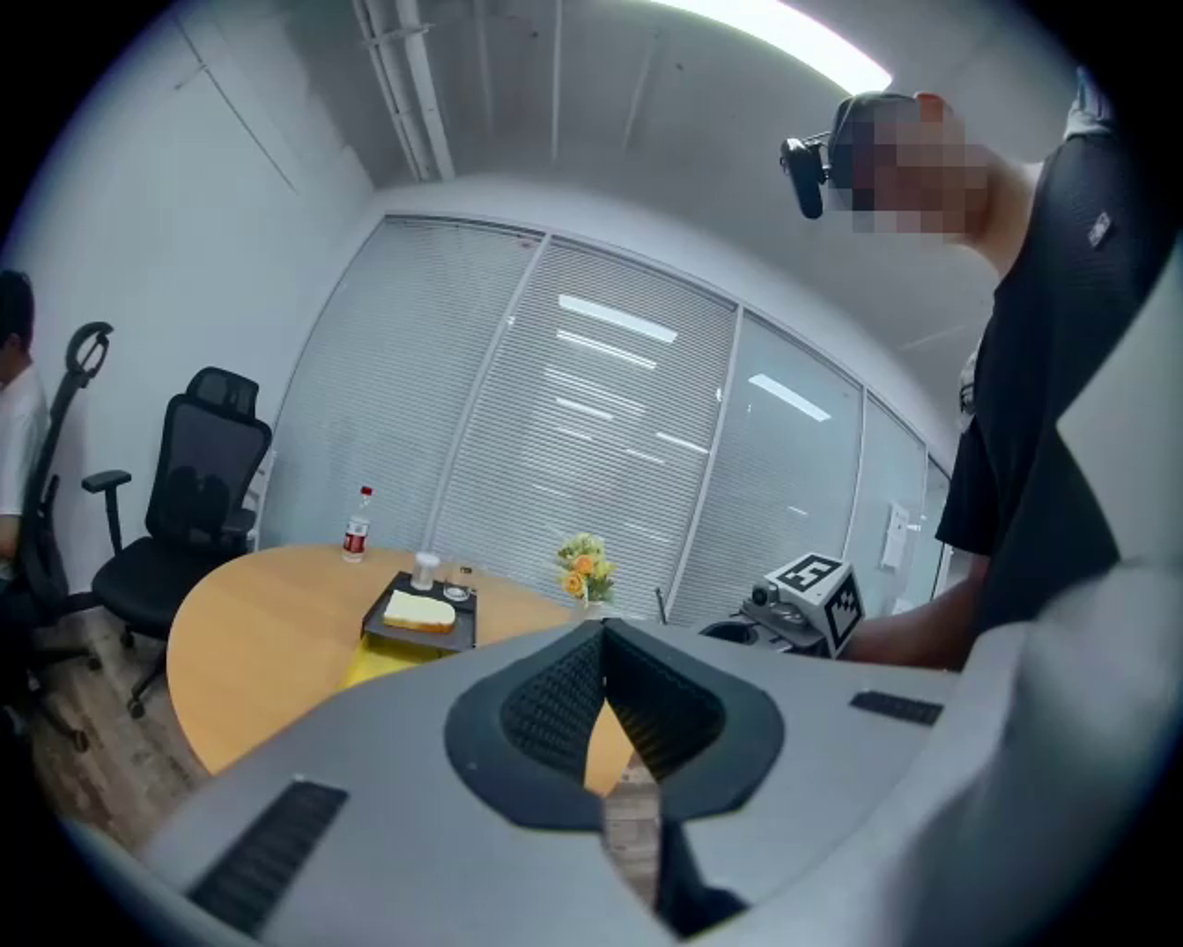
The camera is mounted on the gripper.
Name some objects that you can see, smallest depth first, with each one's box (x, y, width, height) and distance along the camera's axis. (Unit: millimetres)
1. bread slice: [383, 590, 74, 44], 445 mm
2. yellow flower bouquet: [556, 533, 60, 70], 469 mm
3. dark gray tray: [362, 572, 115, 79], 471 mm
4. plastic bottle: [342, 486, 30, 76], 654 mm

